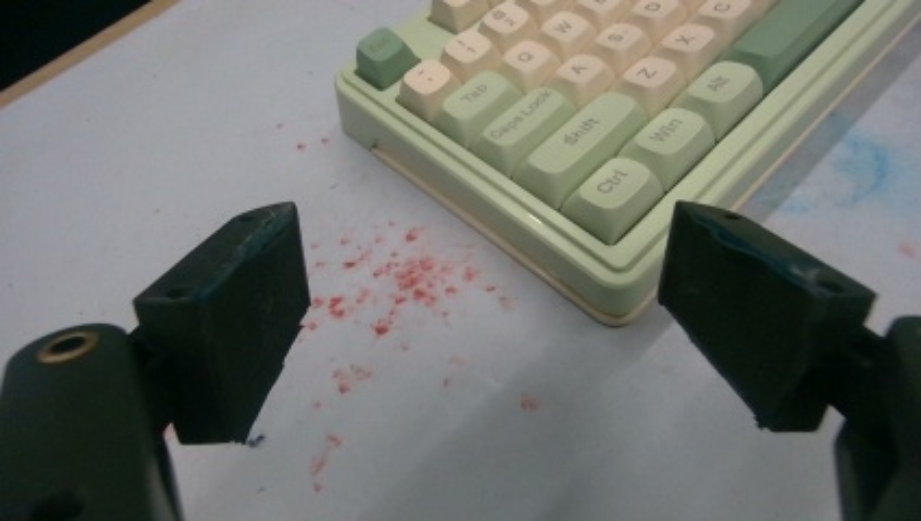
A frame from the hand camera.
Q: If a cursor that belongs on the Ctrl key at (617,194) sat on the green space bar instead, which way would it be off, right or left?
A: Right.
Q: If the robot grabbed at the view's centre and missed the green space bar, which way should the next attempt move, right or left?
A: Right.
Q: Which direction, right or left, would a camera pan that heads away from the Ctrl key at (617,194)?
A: Left.
